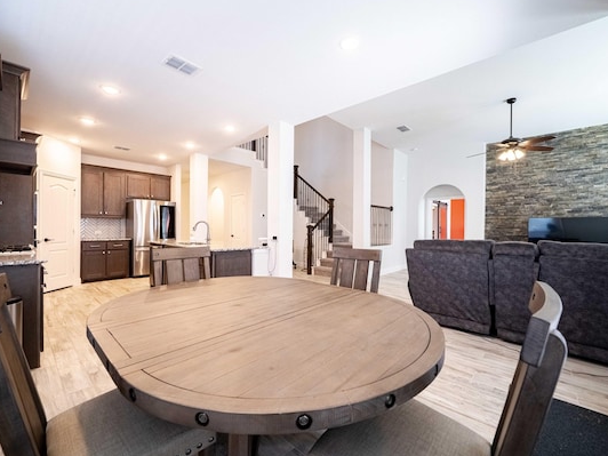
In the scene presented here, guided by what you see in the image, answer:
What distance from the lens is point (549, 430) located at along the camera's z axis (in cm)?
161

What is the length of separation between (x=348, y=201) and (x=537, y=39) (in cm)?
526

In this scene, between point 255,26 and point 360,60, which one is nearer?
point 255,26

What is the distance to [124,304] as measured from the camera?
1.47m

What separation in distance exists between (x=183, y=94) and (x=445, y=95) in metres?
3.63

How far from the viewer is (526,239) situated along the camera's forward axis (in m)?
6.30

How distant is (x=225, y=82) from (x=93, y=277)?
5.11 meters

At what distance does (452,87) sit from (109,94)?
4382 mm

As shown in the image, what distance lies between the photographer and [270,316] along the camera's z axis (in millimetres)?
1302

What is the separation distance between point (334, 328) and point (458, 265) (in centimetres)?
231

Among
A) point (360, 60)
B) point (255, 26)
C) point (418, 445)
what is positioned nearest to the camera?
point (418, 445)

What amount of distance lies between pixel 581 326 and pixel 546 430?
3.89 ft

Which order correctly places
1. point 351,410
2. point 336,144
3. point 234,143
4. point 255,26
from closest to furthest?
point 351,410, point 255,26, point 234,143, point 336,144

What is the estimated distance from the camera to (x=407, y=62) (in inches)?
106

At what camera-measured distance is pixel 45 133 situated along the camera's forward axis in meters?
4.86

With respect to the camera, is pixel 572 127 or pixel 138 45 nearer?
pixel 138 45

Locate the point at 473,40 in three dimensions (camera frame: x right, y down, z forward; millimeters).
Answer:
(1431, -1573, 2393)

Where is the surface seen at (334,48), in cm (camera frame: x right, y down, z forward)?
(27, -155, 250)

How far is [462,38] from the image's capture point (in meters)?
2.36

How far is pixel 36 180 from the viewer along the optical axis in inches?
191

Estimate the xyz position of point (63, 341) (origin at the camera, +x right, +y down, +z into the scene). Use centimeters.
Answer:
(-239, 113, 297)

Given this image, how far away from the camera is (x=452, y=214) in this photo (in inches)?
429

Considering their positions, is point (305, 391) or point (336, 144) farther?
point (336, 144)
